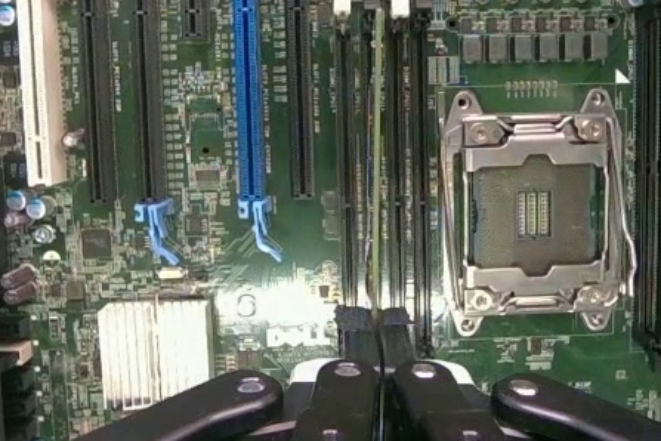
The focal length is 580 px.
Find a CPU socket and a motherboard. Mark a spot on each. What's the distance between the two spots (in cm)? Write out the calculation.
CPU socket: at (536, 236), depth ≈ 24.3 cm
Motherboard: at (431, 91), depth ≈ 24.1 cm
Difference in the image plane ≈ 7.5 cm
Depth difference = 24.3 − 24.1 = 0.2 cm
Total distance = √(difference in the image plane² + depth difference²) = √(7.5² + 0.2²) = 7.5 cm
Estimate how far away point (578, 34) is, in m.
0.236
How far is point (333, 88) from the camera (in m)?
0.240
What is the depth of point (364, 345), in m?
0.127
